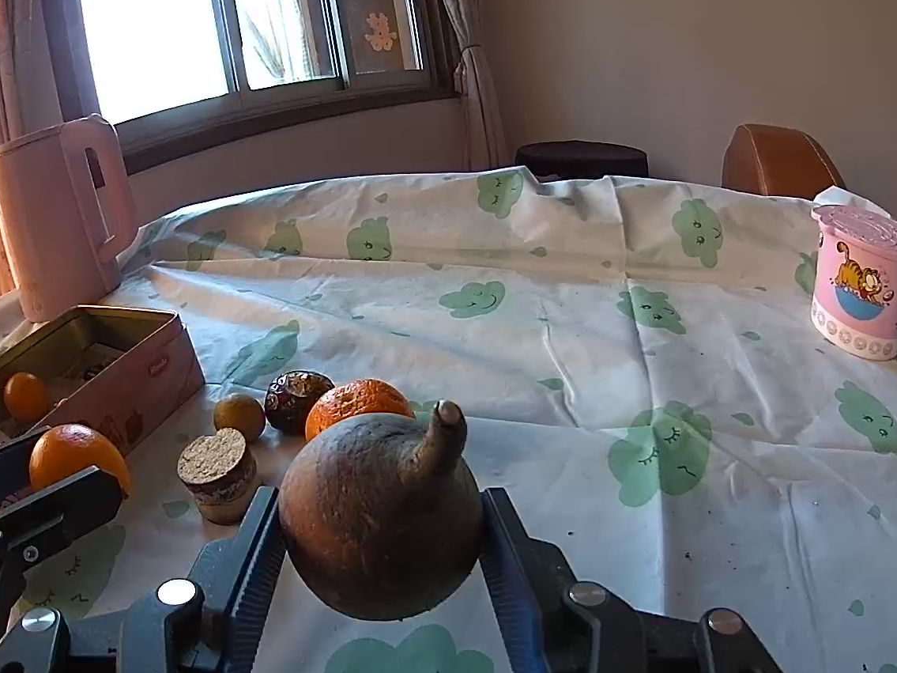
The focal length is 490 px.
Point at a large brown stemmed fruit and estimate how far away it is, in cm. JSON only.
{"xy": [378, 500], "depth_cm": 9.3}
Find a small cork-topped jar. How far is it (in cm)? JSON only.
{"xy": [216, 464], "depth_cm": 18.4}
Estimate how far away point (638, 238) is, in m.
0.332
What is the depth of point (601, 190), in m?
0.363
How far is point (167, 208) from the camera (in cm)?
125.1
